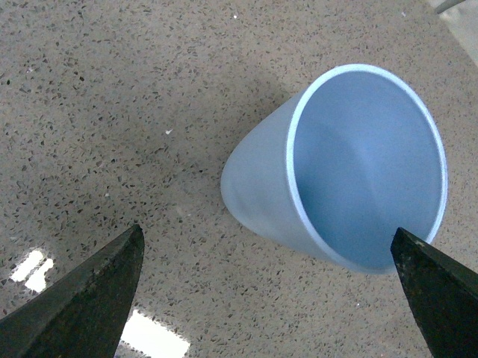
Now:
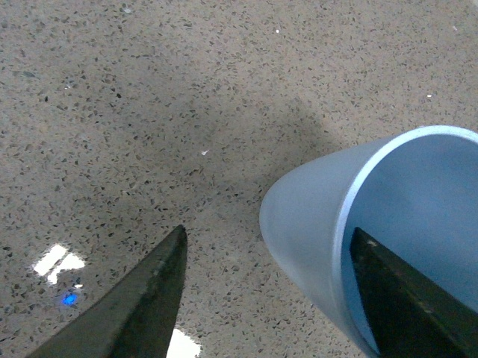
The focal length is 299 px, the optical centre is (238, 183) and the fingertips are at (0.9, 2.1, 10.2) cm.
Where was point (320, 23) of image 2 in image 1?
[276, 9]
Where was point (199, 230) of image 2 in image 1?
[166, 205]
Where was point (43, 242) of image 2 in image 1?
[12, 221]
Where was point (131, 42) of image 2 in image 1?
[92, 28]
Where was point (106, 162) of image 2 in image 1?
[72, 143]
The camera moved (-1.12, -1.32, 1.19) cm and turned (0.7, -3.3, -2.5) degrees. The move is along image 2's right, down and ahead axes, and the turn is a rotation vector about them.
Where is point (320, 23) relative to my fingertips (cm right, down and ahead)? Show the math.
Match in image 1: (276, 9)
Lens distortion: small
Without the rotation = (276, 9) rotated by (-0.7, 3.3, 2.5) degrees = (301, 14)
Shift in x = 301 - 320 = -19 px
Pixels from centre = 301 - 238 = 63 px
Depth = (focal length · move right - pixels from centre · move ahead) / shift = (299 · (-1.12) - 63 · 1.19) / (-19) = (-334.88 - 74.97) / (-19) = -409.85 / (-19) = 21.6 cm
Right of the camera ≈ 6.0 cm
Down from the camera ≈ -11.7 cm
Offset = (right, down, depth) - fingertips = (6.0, -11.7, 21.6) - (0.9, 2.1, 10.2) = (5.1, -13.8, 11.4) cm
Between the fingers? no
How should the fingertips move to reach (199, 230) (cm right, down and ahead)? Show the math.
Match in image 1: (166, 205)
Lens distortion: small
Without the rotation = (166, 205) rotated by (-0.7, 3.3, 2.5) degrees = (183, 206)
Shift in y = 206 - 230 = -24 px
Pixels from centre = 206 - 183 = 23 px
Depth = (focal length · move down - pixels from centre · move ahead) / shift = (299 · (-1.32) - 23 · 1.19) / (-24) = (-394.68 - 27.37) / (-24) = -422.05 / (-24) = 17.6 cm
Right of the camera = (x - centre x) · depth / focal length = (199 - 238) · 17.6 / 299 = -2.3 cm
Down from the camera = (y - centre y) · depth / focal length = (230 - 183) · 17.6 / 299 = 2.8 cm
Offset = (right, down, depth) - fingertips = (-2.3, 2.8, 17.6) - (0.9, 2.1, 10.2) = (-3.2, 0.7, 7.4) cm
Between the fingers? no
